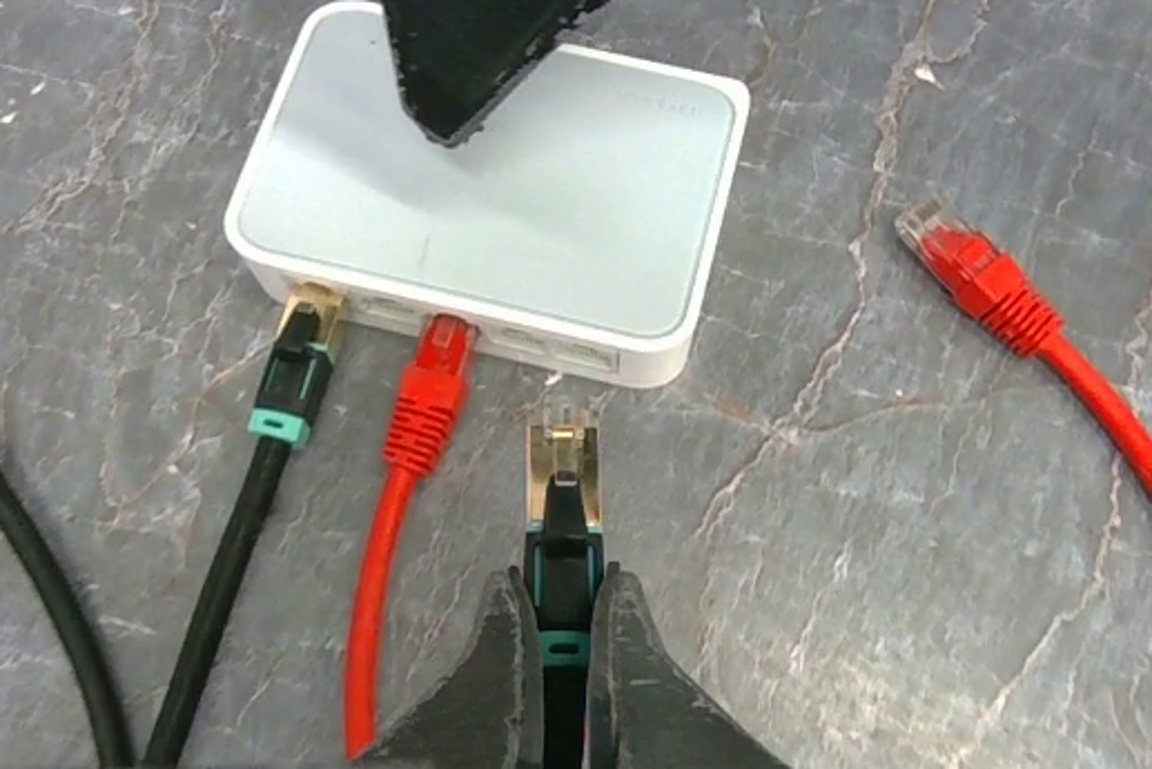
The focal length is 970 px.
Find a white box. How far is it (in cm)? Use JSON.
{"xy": [535, 230], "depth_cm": 20.4}
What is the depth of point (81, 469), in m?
0.214
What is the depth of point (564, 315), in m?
0.199
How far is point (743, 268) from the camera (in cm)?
22.7
